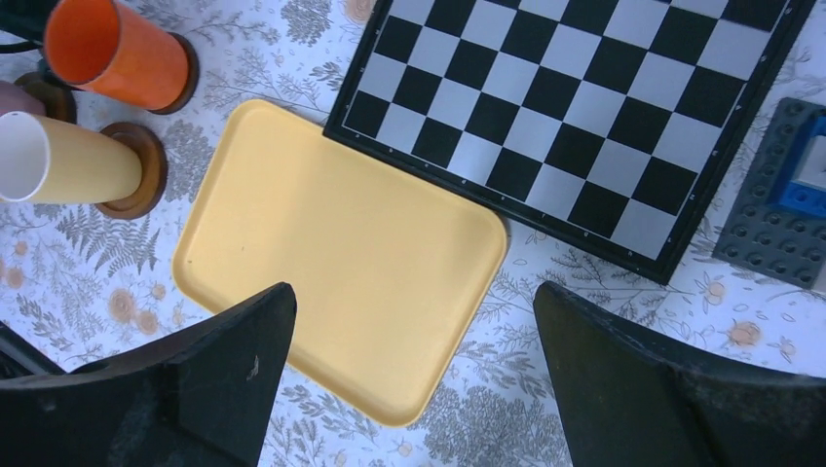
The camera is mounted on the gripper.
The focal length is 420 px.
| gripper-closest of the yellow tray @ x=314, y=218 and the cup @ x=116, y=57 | The yellow tray. |
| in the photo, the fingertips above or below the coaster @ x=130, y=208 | Below. |
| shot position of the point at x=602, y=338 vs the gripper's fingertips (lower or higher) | Lower. |
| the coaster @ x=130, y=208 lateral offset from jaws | 318 mm left. |
